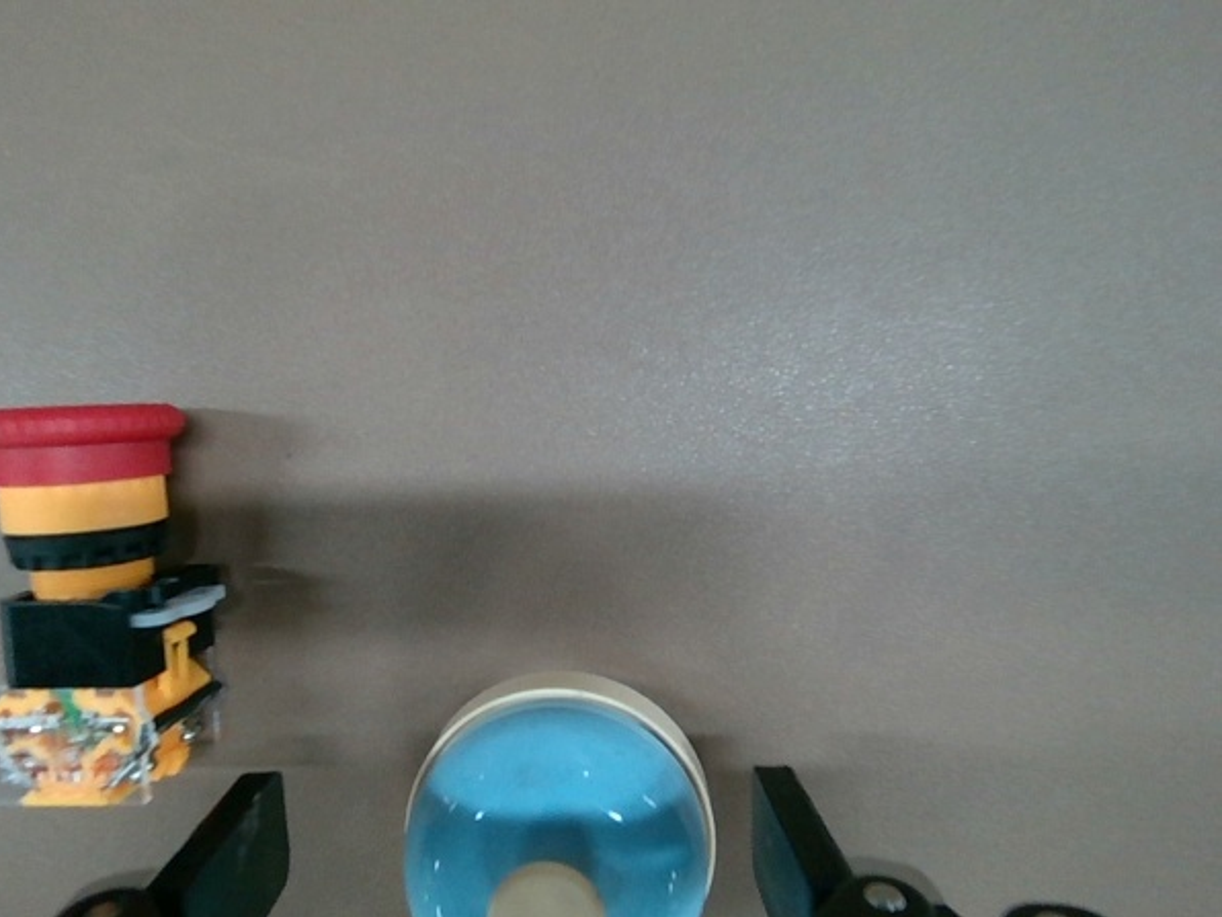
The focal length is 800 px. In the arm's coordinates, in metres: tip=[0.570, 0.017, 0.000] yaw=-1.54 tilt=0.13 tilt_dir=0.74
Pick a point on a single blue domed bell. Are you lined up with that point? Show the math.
Single blue domed bell: pixel (556, 829)
Going straight down, the gripper lands at: (518, 784)
Gap right in the image: about 0.010 m
Gap up in the image: about 0.002 m
Image right, in the arm's axes = (cos(yaw), sin(yaw)) = (cos(-1.54), sin(-1.54)) = (0.031, -1.000)
Image up, in the arm's axes = (-sin(yaw), cos(yaw)) = (1.000, 0.031)
Move = gap right * image right + gap up * image up = 0.010 * (0.031, -1.000) + 0.002 * (1.000, 0.031) = (0.002, -0.010) m
New position = tip + move = (0.570, 0.017) + (0.002, -0.010) = (0.572, 0.007) m
Distance to move = sqrt(0.002^2 + (-0.010)^2) = 0.010 m
Lined up (within 0.02 m)? 0.010 < 0.02, so yes
